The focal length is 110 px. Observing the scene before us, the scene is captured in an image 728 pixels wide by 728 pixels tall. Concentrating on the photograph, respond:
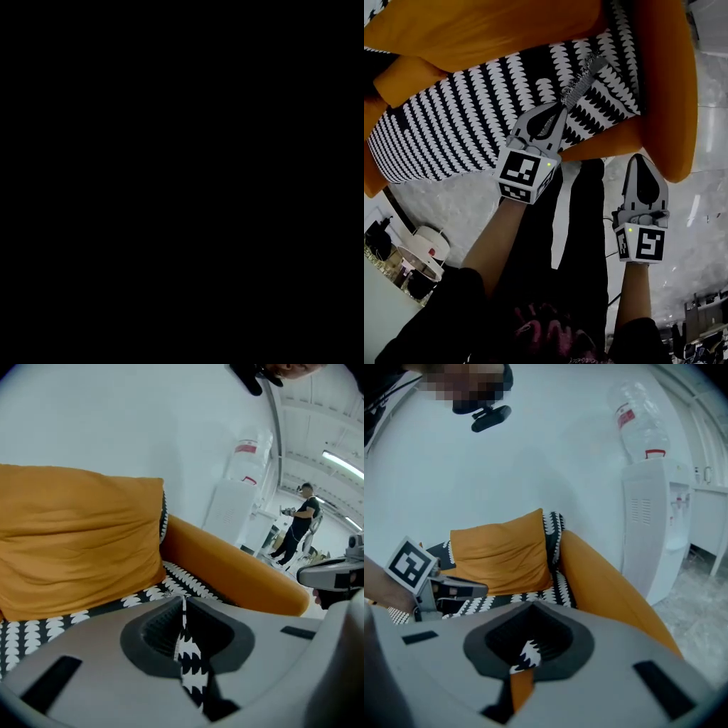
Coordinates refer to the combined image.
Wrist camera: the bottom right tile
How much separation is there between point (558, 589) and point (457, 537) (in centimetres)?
60.0

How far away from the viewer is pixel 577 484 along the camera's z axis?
58.8 cm

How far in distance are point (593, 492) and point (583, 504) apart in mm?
96

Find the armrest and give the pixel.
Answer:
(610, 584)

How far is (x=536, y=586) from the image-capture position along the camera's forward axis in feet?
1.42

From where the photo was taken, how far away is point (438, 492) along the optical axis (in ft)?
1.75

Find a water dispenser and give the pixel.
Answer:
[655, 520]

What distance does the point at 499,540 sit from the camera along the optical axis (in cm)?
46.0

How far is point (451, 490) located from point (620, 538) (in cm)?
125.7

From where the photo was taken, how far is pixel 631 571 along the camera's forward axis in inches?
25.62

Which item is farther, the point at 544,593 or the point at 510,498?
the point at 510,498

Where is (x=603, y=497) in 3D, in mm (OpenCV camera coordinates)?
(368, -303, 615)

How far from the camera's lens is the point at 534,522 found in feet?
1.58

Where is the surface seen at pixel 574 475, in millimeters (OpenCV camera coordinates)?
(177, -415, 569)

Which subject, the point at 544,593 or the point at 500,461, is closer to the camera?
the point at 544,593

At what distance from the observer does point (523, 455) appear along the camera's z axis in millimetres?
516

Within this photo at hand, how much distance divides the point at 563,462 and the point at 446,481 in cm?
81.2

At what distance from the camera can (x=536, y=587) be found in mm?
431

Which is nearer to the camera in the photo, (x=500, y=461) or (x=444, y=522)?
(x=500, y=461)
